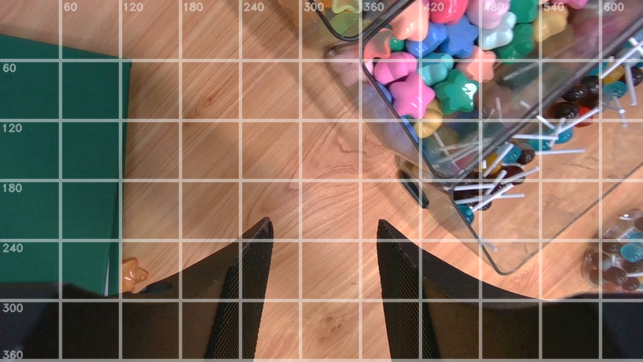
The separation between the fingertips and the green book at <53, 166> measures 4.9 inches.
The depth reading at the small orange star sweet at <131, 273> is 7.6 inches.
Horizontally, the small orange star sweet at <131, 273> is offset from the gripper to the left.
